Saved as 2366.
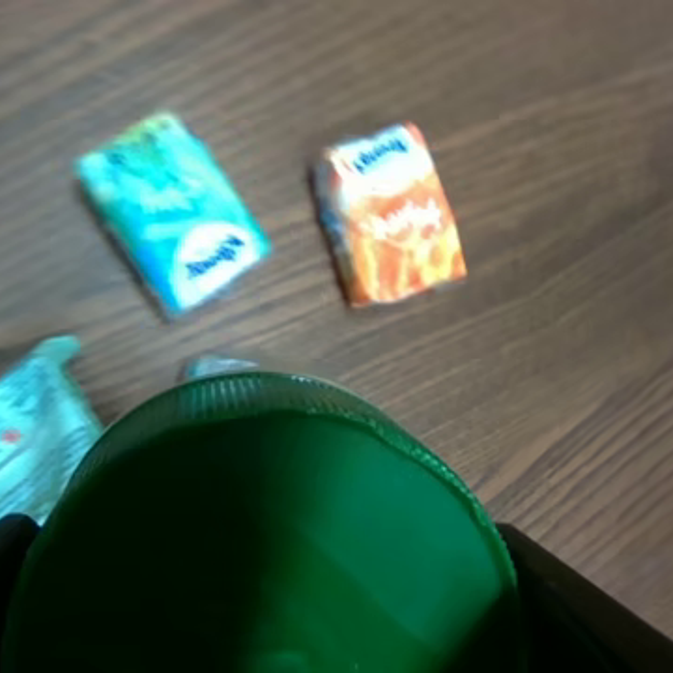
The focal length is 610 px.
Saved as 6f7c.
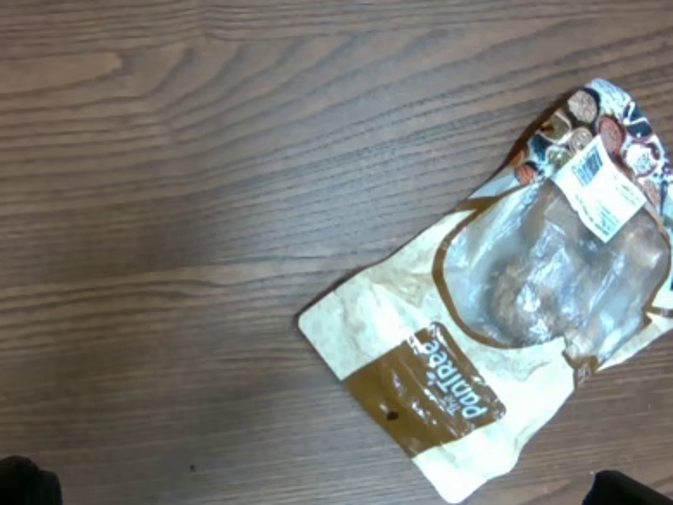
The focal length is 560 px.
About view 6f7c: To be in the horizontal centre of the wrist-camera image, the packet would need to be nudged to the left.
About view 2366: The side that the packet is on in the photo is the left.
